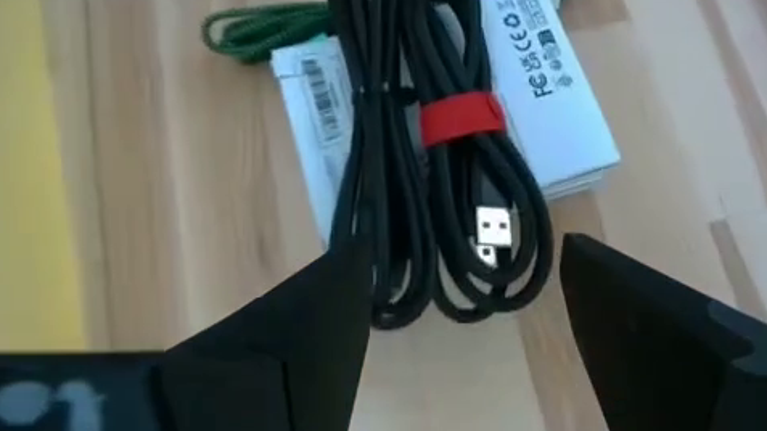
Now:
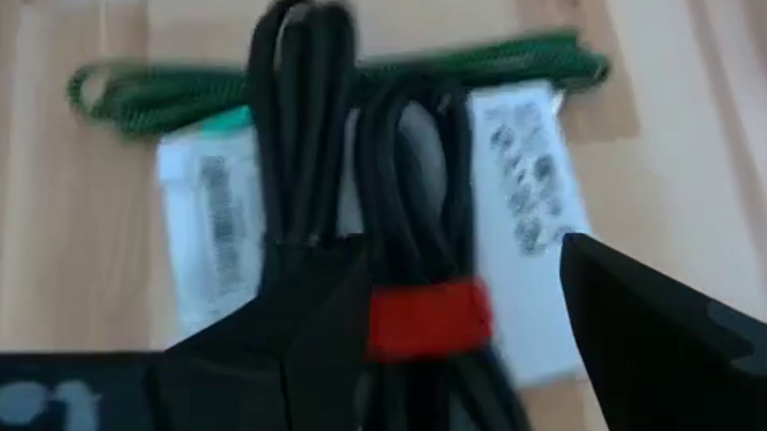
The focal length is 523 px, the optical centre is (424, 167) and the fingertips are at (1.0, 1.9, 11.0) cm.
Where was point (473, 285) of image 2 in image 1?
[490, 97]
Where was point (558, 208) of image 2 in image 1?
[559, 65]
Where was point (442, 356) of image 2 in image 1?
[470, 136]
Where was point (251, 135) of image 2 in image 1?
[333, 43]
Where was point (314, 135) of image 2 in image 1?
[377, 23]
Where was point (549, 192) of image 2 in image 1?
[550, 55]
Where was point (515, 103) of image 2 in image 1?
out of view
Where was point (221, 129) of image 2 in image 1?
[311, 43]
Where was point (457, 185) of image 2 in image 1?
[472, 34]
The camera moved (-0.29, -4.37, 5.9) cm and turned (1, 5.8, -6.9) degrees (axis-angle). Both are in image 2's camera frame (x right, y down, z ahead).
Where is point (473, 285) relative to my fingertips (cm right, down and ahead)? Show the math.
In image 1: (490, 97)
Lens distortion: small
Without the rotation = (490, 97) rotated by (-1, -5.8, 6.9) degrees = (444, 112)
Shift in y = 112 - 285 = -173 px
Pixels from centre = 112 - 167 = -55 px
Depth = (focal length · move down - pixels from centre · move ahead) / shift = (523 · (-4.37) - (-55) · 5.9) / (-173) = (-2285.51 - (-324.5)) / (-173) = -1961.01 / (-173) = 11.3 cm
Right of the camera = (x - centre x) · depth / focal length = (473 - 424) · 11.3 / 523 = 1.1 cm
Down from the camera = (y - centre y) · depth / focal length = (285 - 167) · 11.3 / 523 = 2.5 cm
From the fingertips = (right, down, depth) - fingertips = (1.1, 2.5, 11.3) - (1.0, 1.9, 11.0) = (0.1, 0.6, 0.3) cm
Would the fingertips close on that exact spot? yes
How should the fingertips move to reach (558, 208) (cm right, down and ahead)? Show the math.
In image 1: (559, 65)
Lens distortion: small
Without the rotation = (559, 65) rotated by (-1, -5.8, 6.9) degrees = (514, 90)
Shift in y = 90 - 208 = -118 px
Pixels from centre = 90 - 167 = -77 px
Depth = (focal length · move down - pixels from centre · move ahead) / shift = (523 · (-4.37) - (-77) · 5.9) / (-118) = (-2285.51 - (-454.3)) / (-118) = -1831.21 / (-118) = 15.5 cm
Right of the camera = (x - centre x) · depth / focal length = (558 - 424) · 15.5 / 523 = 4.0 cm
Down from the camera = (y - centre y) · depth / focal length = (208 - 167) · 15.5 / 523 = 1.2 cm
From the fingertips = (right, down, depth) - fingertips = (4.0, 1.2, 15.5) - (1.0, 1.9, 11.0) = (3.0, -0.7, 4.5) cm
Would the fingertips close on that exact spot? no
